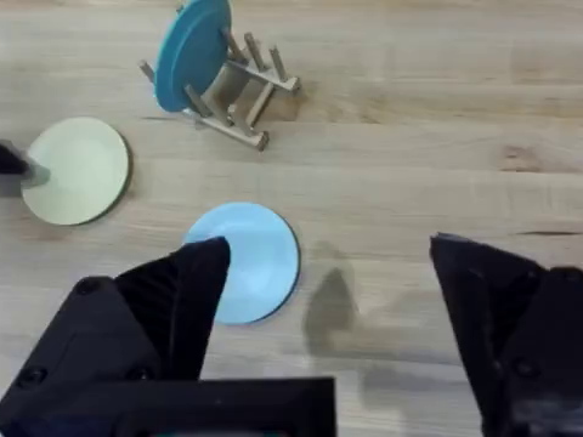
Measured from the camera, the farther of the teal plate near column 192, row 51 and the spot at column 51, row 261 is the spot at column 51, row 261.
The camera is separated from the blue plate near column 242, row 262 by 425 mm.
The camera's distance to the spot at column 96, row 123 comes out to 488 mm.
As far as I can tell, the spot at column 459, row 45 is 440 mm from the camera.
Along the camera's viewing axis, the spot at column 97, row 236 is 461 mm out.
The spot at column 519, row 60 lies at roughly 426 mm from the camera.
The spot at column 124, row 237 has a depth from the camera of 457 mm.
